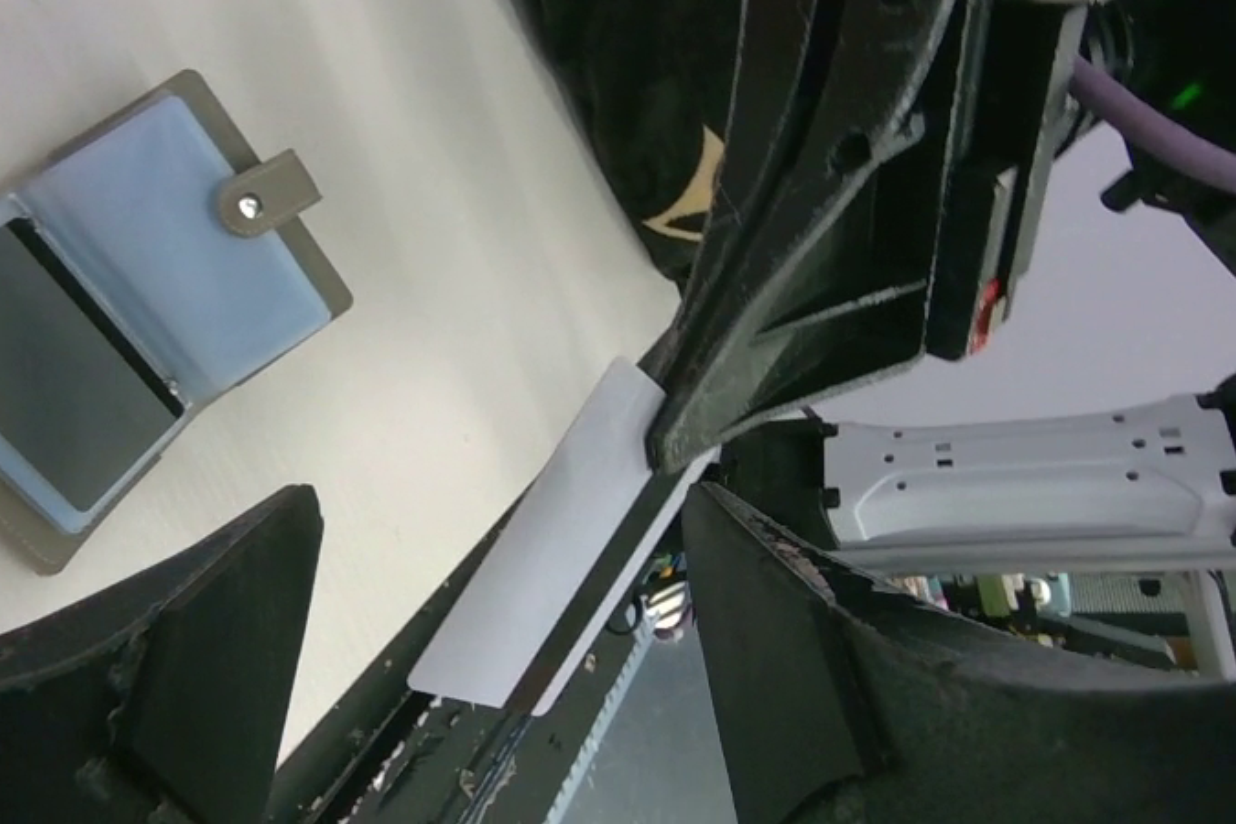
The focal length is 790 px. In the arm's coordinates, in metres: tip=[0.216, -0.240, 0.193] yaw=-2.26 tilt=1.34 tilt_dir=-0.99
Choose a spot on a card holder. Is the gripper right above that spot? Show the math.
Card holder: at (35, 341)
Where the gripper would land: (58, 555)
Error right in the image ≈ -0.021 m
Error up in the image ≈ 0.067 m
Image right, in the arm's axes = (cos(yaw), sin(yaw)) = (cos(-2.26), sin(-2.26)) = (-0.636, -0.772)
Image up, in the arm's axes = (-sin(yaw), cos(yaw)) = (0.772, -0.636)
Move = error right · image right + error up · image up = -0.021 · (-0.636, -0.772) + 0.067 · (0.772, -0.636) = (0.065, -0.026) m
New position = tip + move = (0.216, -0.240) + (0.065, -0.026) = (0.281, -0.266) m
Length of the move = √(0.065² + (-0.026)²) = 0.070 m
Lined up (within 0.02 m)? 0.070 ≥ 0.02, so no
